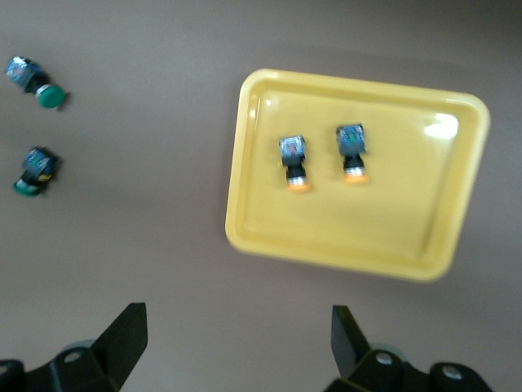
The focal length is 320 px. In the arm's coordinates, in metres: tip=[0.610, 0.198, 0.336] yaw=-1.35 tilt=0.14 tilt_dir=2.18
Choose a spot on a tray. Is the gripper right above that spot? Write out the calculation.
Tray: pixel (245, 237)
Spot straight below the gripper: (280, 199)
Gap right in the image ~ -0.054 m
Gap up in the image ~ -0.057 m
Image right, in the arm's axes = (cos(yaw), sin(yaw)) = (cos(-1.35), sin(-1.35)) = (0.219, -0.976)
Image up, in the arm's axes = (-sin(yaw), cos(yaw)) = (0.976, 0.219)
Move = gap right * image right + gap up * image up = -0.054 * (0.219, -0.976) + (-0.057) * (0.976, 0.219) = (-0.067, 0.040) m
Goal = tip + move = (0.610, 0.198) + (-0.067, 0.040) = (0.543, 0.238) m
Length of the move = sqrt((-0.067)**2 + 0.040**2) = 0.078 m
Lined up (within 0.02 m)? 0.078 >= 0.02, so no
